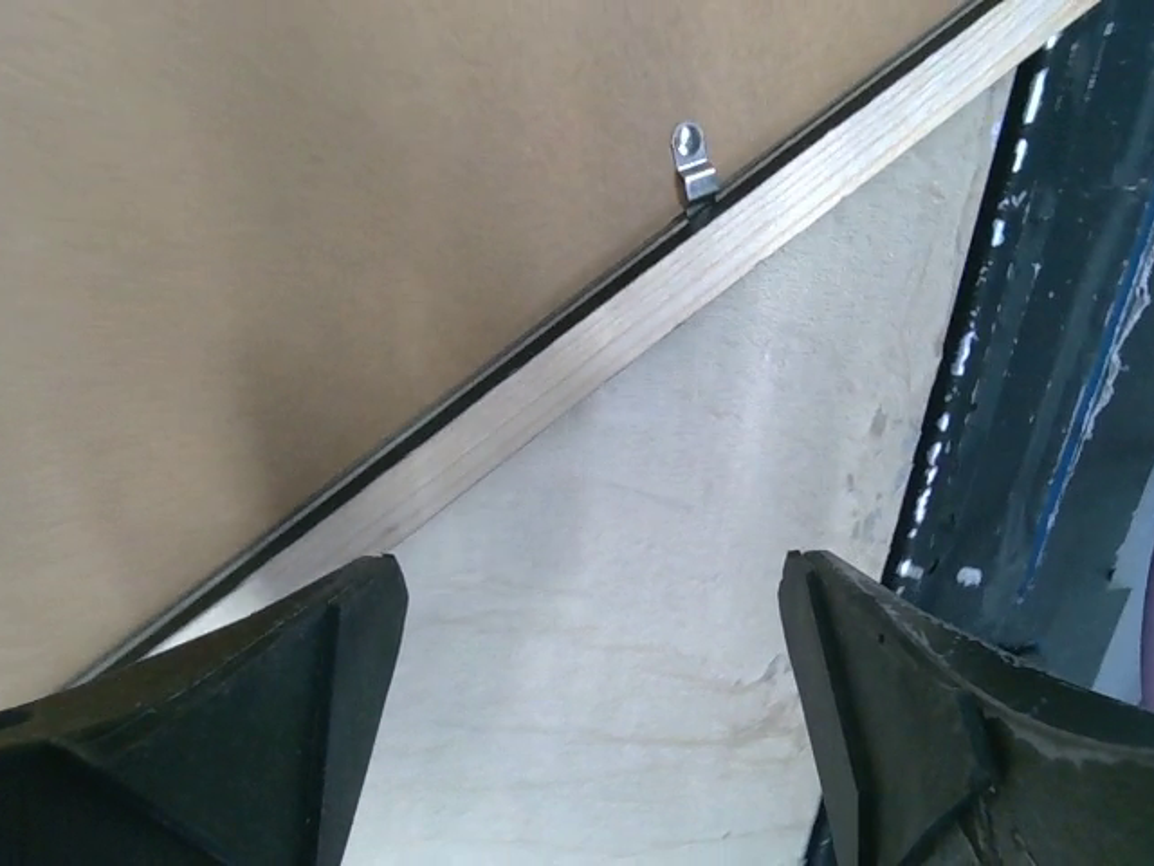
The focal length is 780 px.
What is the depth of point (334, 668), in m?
0.115
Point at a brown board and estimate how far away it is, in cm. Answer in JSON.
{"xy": [229, 211], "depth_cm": 13.9}
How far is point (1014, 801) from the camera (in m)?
0.067
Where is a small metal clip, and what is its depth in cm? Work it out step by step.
Pixel: (691, 152)
Endpoints: (688, 121), (701, 202)
Size in pixels = √((701 - 688)² + (202 - 121)²) = 82 px
Real size ≈ 1.7 cm
Distance from the camera = focal length · real size / size in pixels = 780 · 1.7 / 82 = 16.2 cm
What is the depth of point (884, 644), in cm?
10.2
